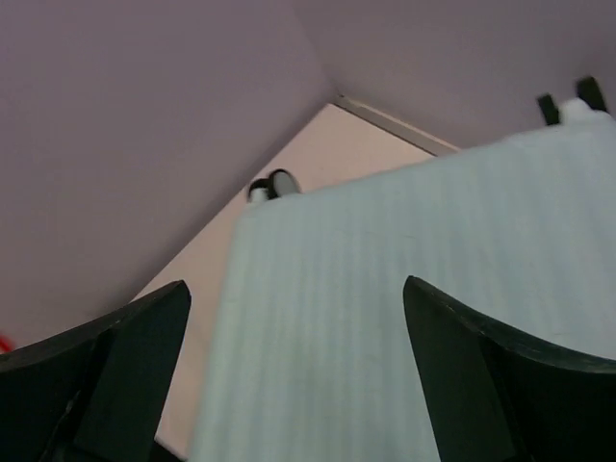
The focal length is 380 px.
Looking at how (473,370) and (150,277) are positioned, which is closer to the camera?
(473,370)

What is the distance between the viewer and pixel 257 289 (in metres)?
0.360

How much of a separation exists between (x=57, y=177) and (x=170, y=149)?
19.5 cm

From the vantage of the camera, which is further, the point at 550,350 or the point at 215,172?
the point at 215,172

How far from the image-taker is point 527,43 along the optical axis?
0.420m

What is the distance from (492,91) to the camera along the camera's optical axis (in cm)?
52.3

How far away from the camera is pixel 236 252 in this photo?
398 millimetres

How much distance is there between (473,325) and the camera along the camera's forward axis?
0.296 ft

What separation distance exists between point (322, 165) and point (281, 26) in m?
0.268

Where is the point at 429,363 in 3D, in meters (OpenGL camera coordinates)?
(0.034, -0.039, -0.114)

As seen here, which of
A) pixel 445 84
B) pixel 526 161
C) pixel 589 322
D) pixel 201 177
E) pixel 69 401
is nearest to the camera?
pixel 69 401

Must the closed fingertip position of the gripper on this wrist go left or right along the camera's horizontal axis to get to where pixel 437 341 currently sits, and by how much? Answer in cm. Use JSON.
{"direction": "right", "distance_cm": 3.9}

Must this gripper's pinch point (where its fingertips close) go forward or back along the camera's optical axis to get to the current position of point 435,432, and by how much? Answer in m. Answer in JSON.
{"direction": "back", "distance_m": 0.039}

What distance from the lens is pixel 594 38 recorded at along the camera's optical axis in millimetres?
363

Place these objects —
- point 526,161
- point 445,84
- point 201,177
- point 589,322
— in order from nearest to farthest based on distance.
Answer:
point 589,322 < point 526,161 < point 445,84 < point 201,177

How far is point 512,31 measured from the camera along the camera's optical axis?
1.381ft

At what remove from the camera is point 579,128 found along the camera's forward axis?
307 millimetres

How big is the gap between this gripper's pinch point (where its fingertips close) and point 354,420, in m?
0.159

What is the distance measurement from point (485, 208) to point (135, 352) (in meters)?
0.280

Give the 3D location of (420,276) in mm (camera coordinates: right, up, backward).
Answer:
(81, -33, -297)

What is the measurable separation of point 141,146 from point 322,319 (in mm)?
540

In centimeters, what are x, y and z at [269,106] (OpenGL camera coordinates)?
(-9.7, 26.1, -77.3)

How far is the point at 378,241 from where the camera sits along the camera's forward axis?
1.084 ft

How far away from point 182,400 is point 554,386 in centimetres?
67.2

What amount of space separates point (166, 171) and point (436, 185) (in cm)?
56.7

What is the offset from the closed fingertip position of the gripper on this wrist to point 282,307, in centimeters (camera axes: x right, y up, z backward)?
(-2.5, -4.6, -18.8)

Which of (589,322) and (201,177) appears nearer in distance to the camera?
(589,322)
